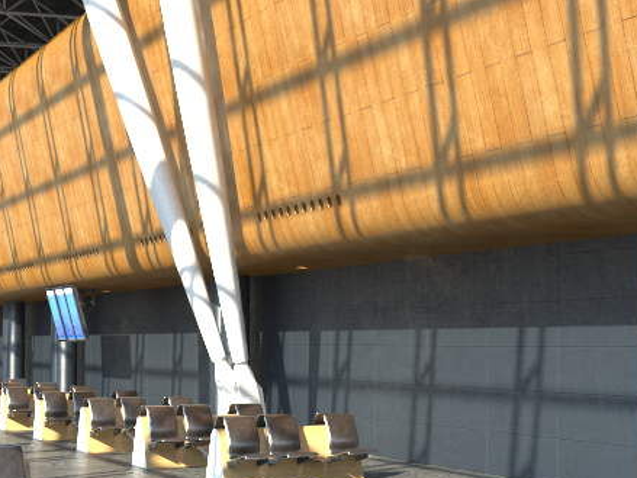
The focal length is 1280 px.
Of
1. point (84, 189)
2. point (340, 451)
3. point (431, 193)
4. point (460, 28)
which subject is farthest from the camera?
point (84, 189)

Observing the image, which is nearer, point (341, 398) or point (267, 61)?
point (267, 61)

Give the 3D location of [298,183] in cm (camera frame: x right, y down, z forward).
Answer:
(-27, -77, 1817)

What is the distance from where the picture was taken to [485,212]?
1423 cm

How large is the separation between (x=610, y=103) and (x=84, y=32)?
15279 mm

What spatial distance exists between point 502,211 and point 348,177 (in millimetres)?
3311

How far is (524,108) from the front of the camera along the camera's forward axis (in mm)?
13083

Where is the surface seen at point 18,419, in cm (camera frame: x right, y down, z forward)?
(-606, 367, 2644)

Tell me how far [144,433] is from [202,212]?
12.0 ft

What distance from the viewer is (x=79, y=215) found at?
92.0 ft

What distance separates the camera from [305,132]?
57.9 ft

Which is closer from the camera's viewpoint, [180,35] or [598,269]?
[598,269]

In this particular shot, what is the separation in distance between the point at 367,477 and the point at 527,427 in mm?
2224

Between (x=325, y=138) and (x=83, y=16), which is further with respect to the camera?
(x=83, y=16)

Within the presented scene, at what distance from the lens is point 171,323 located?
2885cm

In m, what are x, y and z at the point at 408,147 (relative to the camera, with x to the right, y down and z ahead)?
(1.08, -1.08, 15.29)

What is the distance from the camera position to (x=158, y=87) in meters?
22.2

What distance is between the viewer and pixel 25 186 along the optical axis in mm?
31439

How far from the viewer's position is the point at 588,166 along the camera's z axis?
12.3 meters

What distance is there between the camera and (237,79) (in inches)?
758

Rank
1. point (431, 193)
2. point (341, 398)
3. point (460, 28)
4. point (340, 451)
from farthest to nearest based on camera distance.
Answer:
1. point (341, 398)
2. point (340, 451)
3. point (431, 193)
4. point (460, 28)

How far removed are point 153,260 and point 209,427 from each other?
6.50 m

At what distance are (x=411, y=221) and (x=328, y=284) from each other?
619cm
